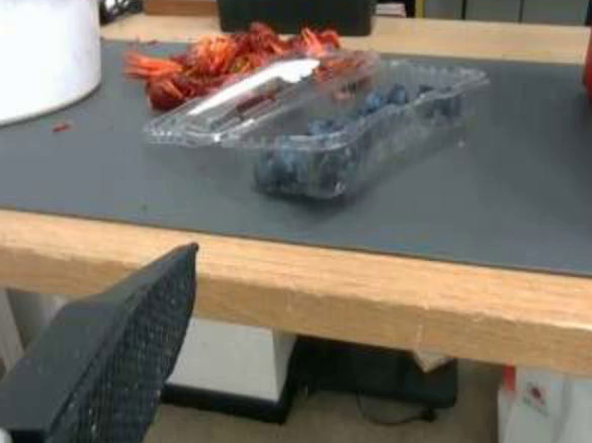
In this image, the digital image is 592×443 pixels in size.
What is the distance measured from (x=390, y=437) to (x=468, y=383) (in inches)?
10.04

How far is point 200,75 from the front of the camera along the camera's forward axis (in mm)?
506

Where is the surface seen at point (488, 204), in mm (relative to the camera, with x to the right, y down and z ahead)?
(123, -8, 304)

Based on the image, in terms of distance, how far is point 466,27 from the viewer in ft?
2.514

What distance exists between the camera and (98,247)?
0.295m

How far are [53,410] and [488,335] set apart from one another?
20.2cm

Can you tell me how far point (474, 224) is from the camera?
28.8 cm

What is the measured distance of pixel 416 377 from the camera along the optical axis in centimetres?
120.7

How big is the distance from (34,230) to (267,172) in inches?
5.52

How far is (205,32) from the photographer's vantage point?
756mm

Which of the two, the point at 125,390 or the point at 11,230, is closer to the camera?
the point at 125,390

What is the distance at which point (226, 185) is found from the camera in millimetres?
345

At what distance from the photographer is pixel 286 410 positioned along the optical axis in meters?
1.235

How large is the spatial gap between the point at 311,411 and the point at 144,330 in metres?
1.202

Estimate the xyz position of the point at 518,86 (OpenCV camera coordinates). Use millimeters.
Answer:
(236, -108, 498)

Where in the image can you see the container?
(327,121)

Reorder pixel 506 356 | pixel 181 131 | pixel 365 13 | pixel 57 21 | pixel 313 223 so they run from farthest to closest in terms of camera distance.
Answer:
1. pixel 365 13
2. pixel 57 21
3. pixel 181 131
4. pixel 313 223
5. pixel 506 356

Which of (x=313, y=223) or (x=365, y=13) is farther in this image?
(x=365, y=13)
